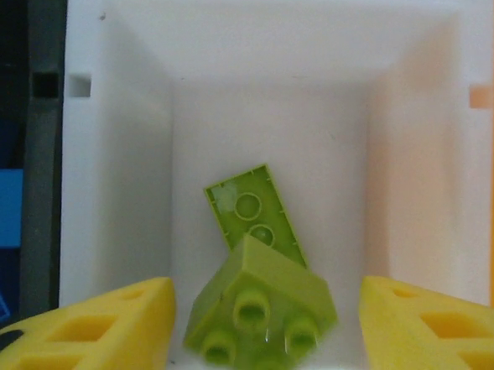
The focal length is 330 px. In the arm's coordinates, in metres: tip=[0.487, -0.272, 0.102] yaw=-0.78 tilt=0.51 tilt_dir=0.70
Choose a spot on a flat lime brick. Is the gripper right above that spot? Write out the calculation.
Flat lime brick: at (254, 213)
Where the gripper would land: (266, 294)
Offset right in the image ≈ -0.002 m
Offset up in the image ≈ 0.018 m
Image right, in the arm's axes = (cos(yaw), sin(yaw)) = (cos(-0.78), sin(-0.78)) = (0.711, -0.703)
Image up, in the arm's axes = (-sin(yaw), cos(yaw)) = (0.703, 0.711)
Move = offset right · image right + offset up · image up = -0.002 · (0.711, -0.703) + 0.018 · (0.703, 0.711) = (0.011, 0.014) m
Target = tip + move = (0.487, -0.272) + (0.011, 0.014) = (0.498, -0.258) m
Length of the move = √(0.011² + 0.014²) = 0.018 m
Lined up (within 0.02 m)? 0.018 < 0.02, so yes
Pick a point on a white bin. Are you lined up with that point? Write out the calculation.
White bin: at (127, 52)
Where the gripper would land: (266, 294)
Offset right in the image ≈ -0.044 m
Offset up in the image ≈ 0.074 m
Image right, in the arm's axes = (cos(yaw), sin(yaw)) = (cos(-0.78), sin(-0.78)) = (0.711, -0.703)
Image up, in the arm's axes = (-sin(yaw), cos(yaw)) = (0.703, 0.711)
Move = offset right · image right + offset up · image up = -0.044 · (0.711, -0.703) + 0.074 · (0.703, 0.711) = (0.021, 0.084) m
Target = tip + move = (0.487, -0.272) + (0.021, 0.084) = (0.508, -0.188) m
Length of the move = √(0.021² + 0.084²) = 0.087 m
Lined up (within 0.02 m)? 0.087 ≥ 0.02, so no
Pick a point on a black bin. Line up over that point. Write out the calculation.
Black bin: at (37, 160)
Where the gripper would land: (266, 294)
Offset right in the image ≈ -0.063 m
Offset up in the image ≈ 0.038 m
Image right, in the arm's axes = (cos(yaw), sin(yaw)) = (cos(-0.78), sin(-0.78)) = (0.711, -0.703)
Image up, in the arm's axes = (-sin(yaw), cos(yaw)) = (0.703, 0.711)
Move = offset right · image right + offset up · image up = -0.063 · (0.711, -0.703) + 0.038 · (0.703, 0.711) = (-0.018, 0.071) m
Target = tip + move = (0.487, -0.272) + (-0.018, 0.071) = (0.469, -0.201) m
Length of the move = √((-0.018)² + 0.071²) = 0.073 m
Lined up before moving (within 0.02 m)? 0.073 ≥ 0.02, so no
